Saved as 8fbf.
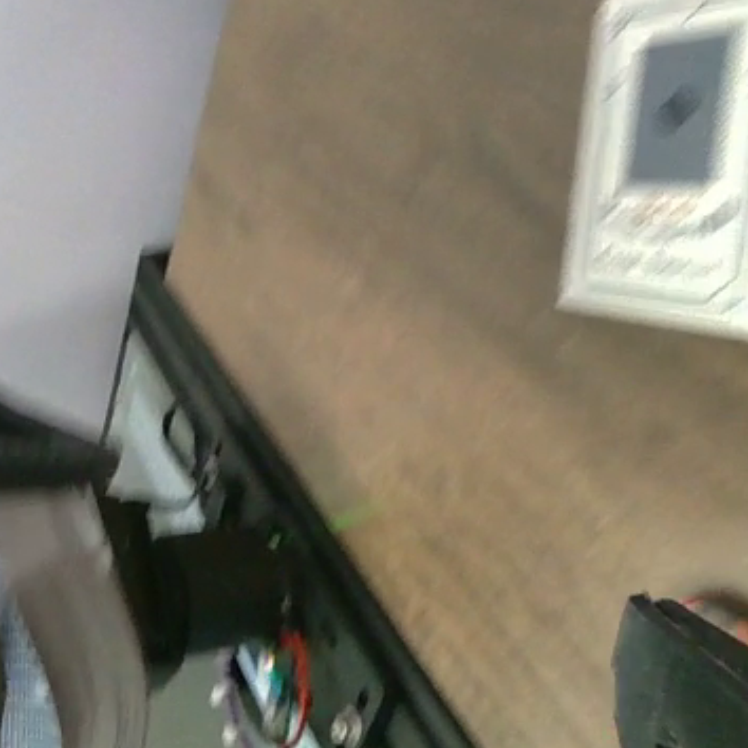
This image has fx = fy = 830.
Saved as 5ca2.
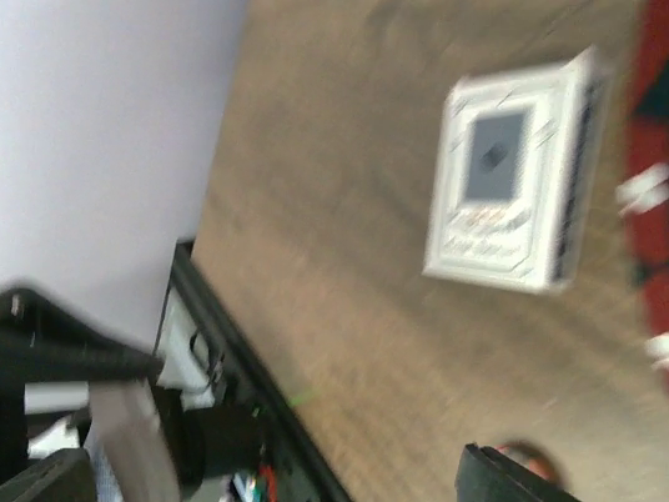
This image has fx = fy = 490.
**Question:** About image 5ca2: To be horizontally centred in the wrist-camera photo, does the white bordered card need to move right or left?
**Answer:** left

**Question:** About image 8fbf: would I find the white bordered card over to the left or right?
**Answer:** right

